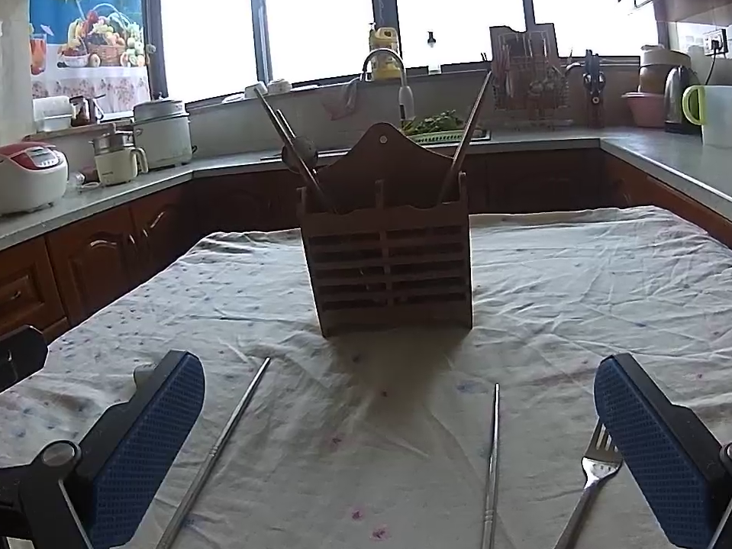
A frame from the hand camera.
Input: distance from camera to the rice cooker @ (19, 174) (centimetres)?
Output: ~104.6 cm.
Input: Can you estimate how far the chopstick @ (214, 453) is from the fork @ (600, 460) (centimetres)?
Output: ~23.9 cm.
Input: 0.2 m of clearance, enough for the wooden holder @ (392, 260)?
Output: Yes.
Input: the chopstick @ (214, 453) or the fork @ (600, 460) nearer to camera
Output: The fork.
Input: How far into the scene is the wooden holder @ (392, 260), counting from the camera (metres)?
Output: ~0.406 m.
